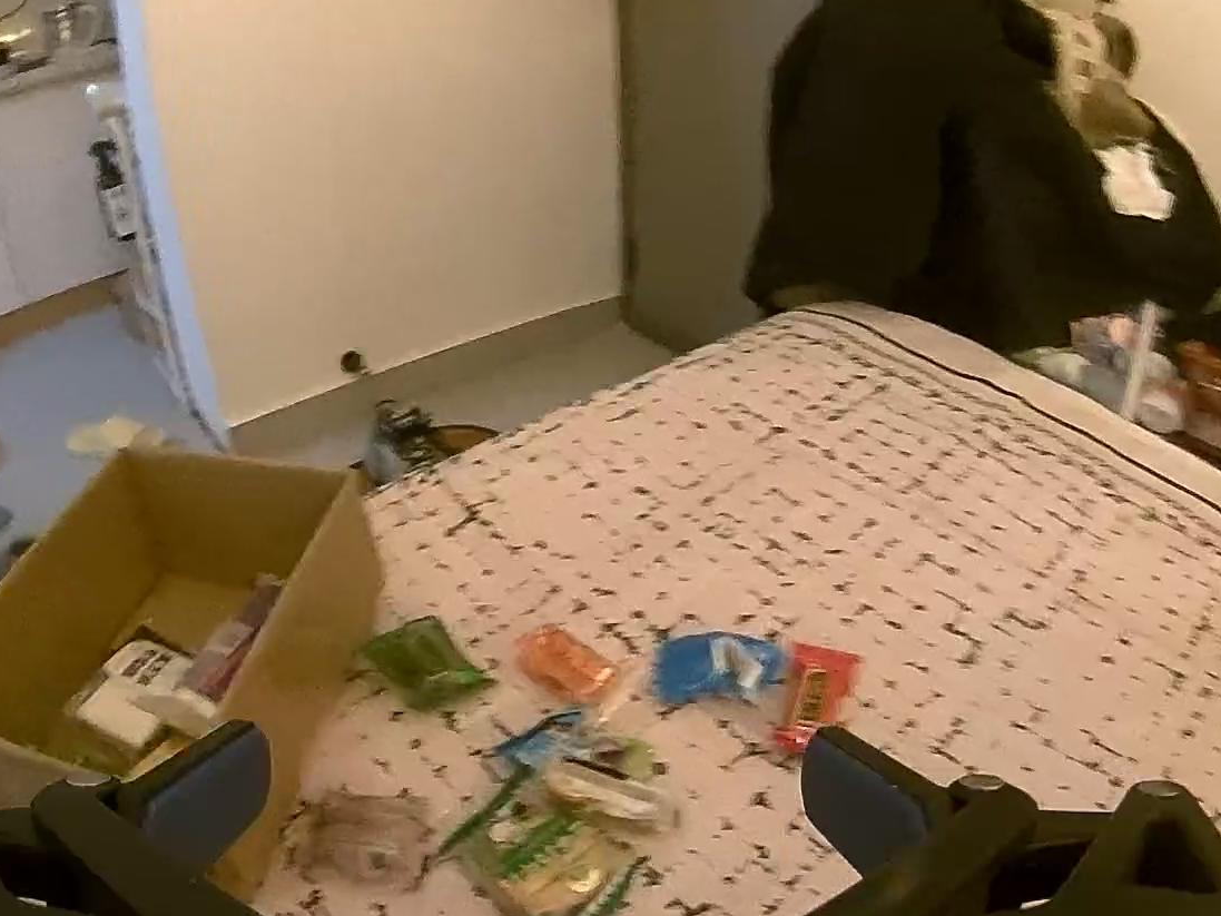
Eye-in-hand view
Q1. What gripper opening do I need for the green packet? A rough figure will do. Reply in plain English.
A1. 47 mm or so.

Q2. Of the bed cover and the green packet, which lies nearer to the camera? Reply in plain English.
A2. That would be the green packet.

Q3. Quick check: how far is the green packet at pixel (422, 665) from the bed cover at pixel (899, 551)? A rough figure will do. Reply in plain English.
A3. That's roughly 278 mm.

